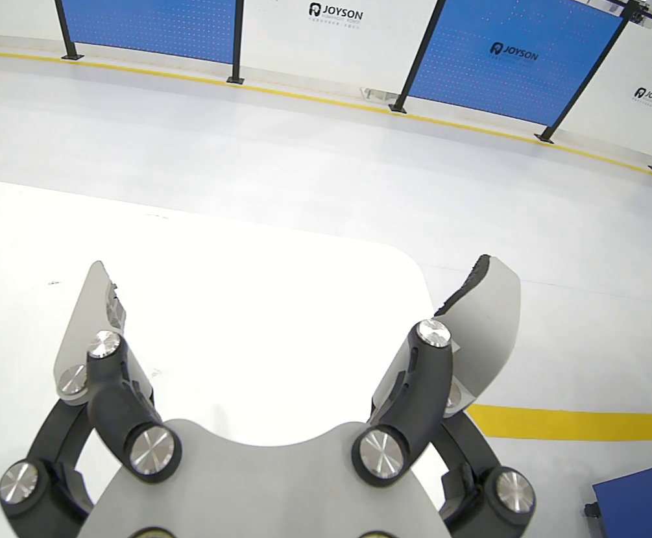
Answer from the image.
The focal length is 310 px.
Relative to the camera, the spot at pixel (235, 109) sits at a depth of 200 centimetres.
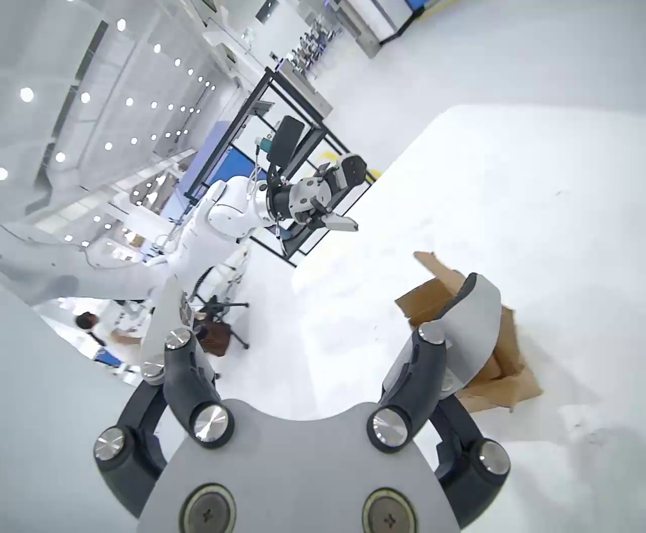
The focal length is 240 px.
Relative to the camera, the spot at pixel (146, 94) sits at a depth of 368 centimetres.
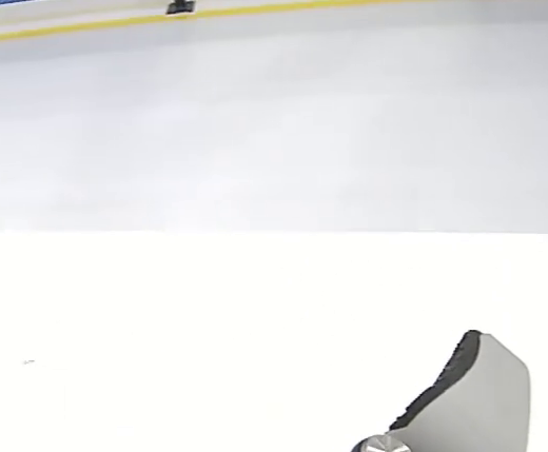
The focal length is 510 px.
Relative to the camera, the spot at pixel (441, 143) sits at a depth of 175 centimetres.
